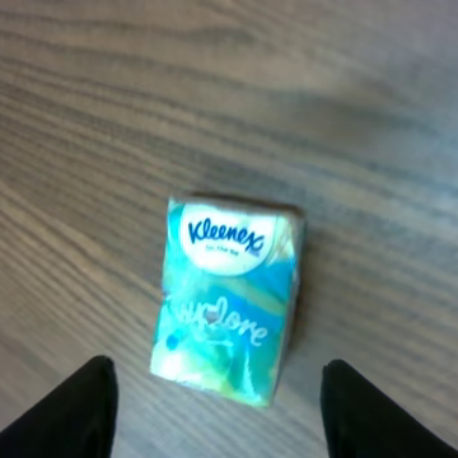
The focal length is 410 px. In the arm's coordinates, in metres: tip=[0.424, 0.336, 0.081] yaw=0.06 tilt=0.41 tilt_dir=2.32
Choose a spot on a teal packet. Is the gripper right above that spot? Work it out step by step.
Teal packet: pixel (230, 281)
Spot straight below the gripper: (263, 311)
Error right in the picture ≈ -0.011 m
Error up in the picture ≈ 0.010 m
Picture right, in the arm's axes = (cos(yaw), sin(yaw)) = (cos(0.06), sin(0.06)) = (0.998, 0.060)
Picture up, in the arm's axes = (-sin(yaw), cos(yaw)) = (-0.060, 0.998)
Move = error right × picture right + error up × picture up = -0.011 × (0.998, 0.060) + 0.010 × (-0.060, 0.998) = (-0.012, 0.009) m
New position = tip + move = (0.424, 0.336) + (-0.012, 0.009) = (0.412, 0.345) m
Distance to move = √((-0.012)² + 0.009²) = 0.015 m
Lined up (within 0.02 m)? 0.015 < 0.02, so yes
